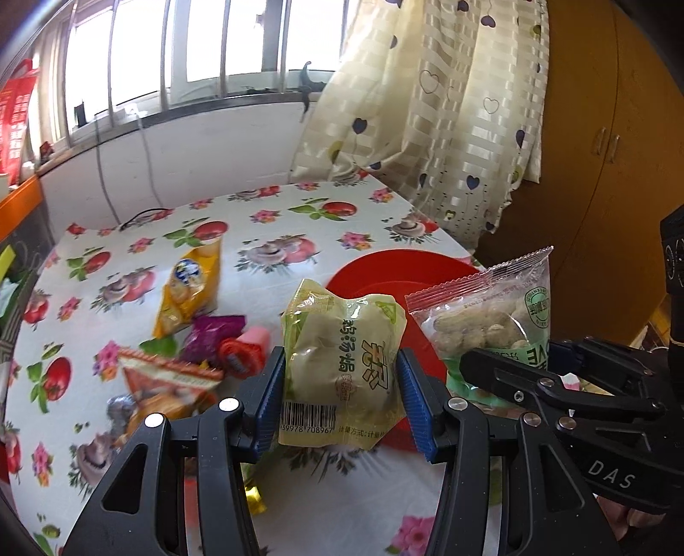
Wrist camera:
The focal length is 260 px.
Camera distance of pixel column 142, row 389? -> about 13.4 cm
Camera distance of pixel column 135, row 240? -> about 38.2 cm
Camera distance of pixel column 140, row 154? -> about 41.2 cm
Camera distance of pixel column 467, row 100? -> about 55.0 cm
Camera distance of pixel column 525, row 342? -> about 9.8 cm
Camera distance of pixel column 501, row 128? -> about 57.3 cm
